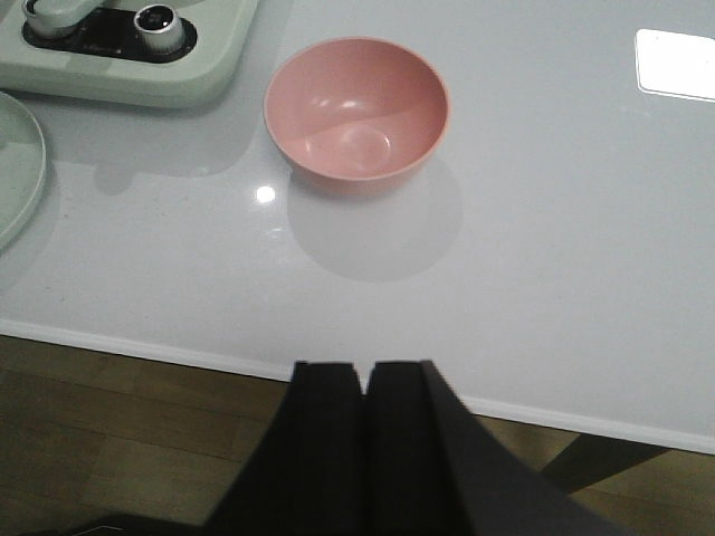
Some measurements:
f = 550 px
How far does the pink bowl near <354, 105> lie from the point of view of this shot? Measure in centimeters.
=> 45
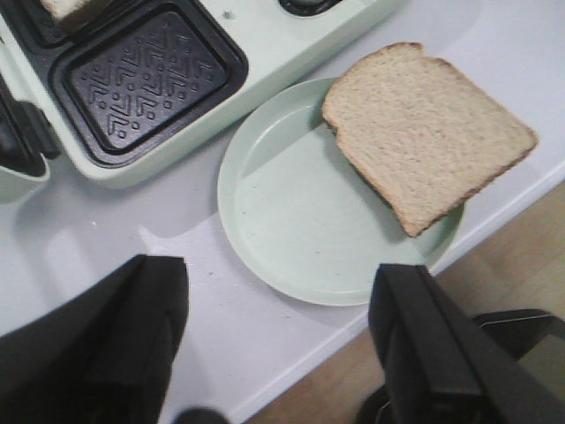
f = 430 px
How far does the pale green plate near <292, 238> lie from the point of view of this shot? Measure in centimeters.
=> 33
